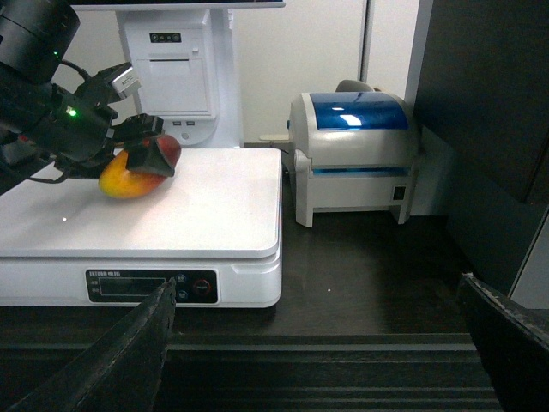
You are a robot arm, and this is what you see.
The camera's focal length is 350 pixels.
What left-right shift would put the TCP in line with the checkout seen at (x=360, y=258)?
1. 9.3 centimeters right 2. 9.3 centimeters left
1
Along the approach direction, how far is the mango seen at (x=129, y=180) past the fingertips?
1. 14.7 centimeters 2. 26.5 centimeters 3. 47.6 centimeters
2
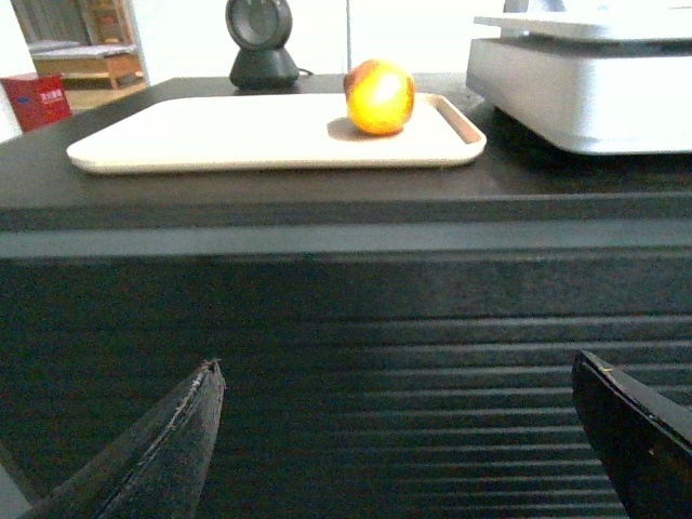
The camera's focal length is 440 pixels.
Along the approach direction, how far is the mango past the fingertips?
1. 29.3 centimeters 2. 115.7 centimeters 3. 58.2 centimeters
1
